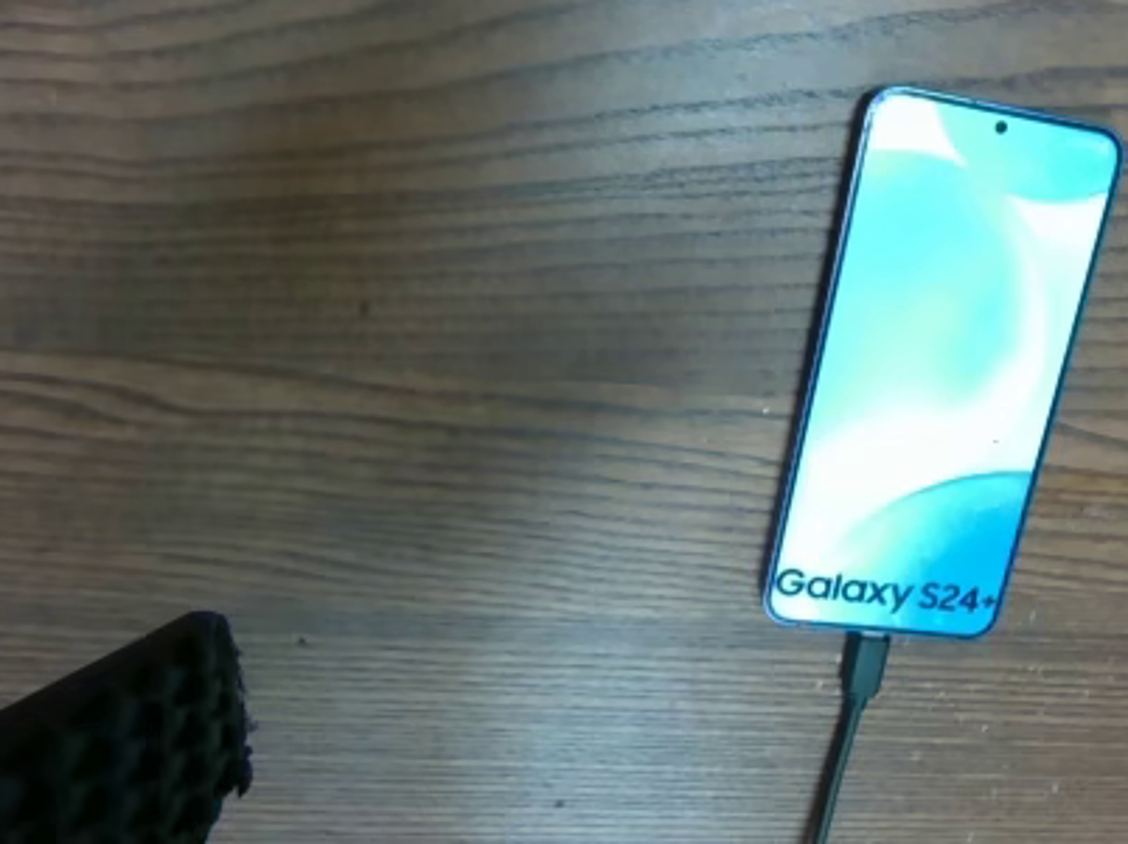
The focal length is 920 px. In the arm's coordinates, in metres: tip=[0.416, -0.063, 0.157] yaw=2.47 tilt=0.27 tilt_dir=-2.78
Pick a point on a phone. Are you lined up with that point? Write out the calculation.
Phone: pixel (980, 180)
Where the gripper would land: (599, 335)
Error right in the image ≈ 0.102 m
Error up in the image ≈ 0.043 m
Image right, in the arm's axes = (cos(yaw), sin(yaw)) = (cos(2.47), sin(2.47)) = (-0.783, 0.622)
Image up, in the arm's axes = (-sin(yaw), cos(yaw)) = (-0.622, -0.783)
Move = error right × image right + error up × image up = 0.102 × (-0.783, 0.622) + 0.043 × (-0.622, -0.783) = (-0.107, 0.030) m
New position = tip + move = (0.416, -0.063) + (-0.107, 0.030) = (0.309, -0.033) m
Length of the move = √((-0.107)² + 0.030²) = 0.111 m
Lined up (within 0.02 m)? 0.111 ≥ 0.02, so no
